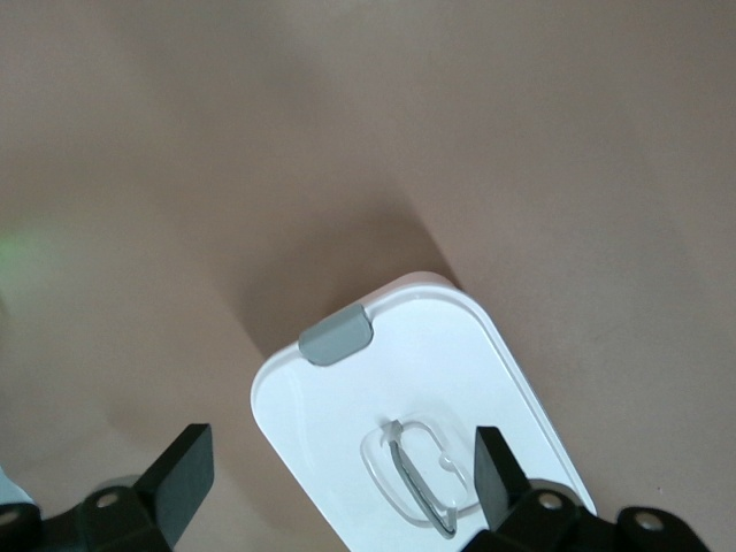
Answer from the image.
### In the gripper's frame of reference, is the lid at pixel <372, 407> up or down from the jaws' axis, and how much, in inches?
3in down.

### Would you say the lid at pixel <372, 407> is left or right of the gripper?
Right.

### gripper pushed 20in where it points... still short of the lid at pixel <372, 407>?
no

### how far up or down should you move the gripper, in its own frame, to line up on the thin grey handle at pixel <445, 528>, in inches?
7in down.

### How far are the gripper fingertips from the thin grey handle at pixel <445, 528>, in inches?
roughly 11in

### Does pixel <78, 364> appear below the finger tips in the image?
No.

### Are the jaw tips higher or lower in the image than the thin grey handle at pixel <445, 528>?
Higher.

